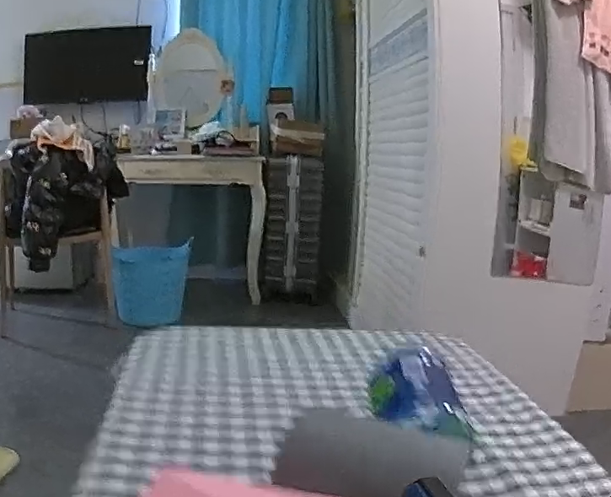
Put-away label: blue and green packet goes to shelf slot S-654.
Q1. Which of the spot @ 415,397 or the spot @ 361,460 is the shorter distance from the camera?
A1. spot @ 361,460

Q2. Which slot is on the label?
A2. S-654

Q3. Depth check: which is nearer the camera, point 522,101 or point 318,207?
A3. point 522,101

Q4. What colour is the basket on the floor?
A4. light blue

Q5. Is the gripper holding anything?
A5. can't tell for sure

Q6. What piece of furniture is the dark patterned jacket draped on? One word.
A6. chair

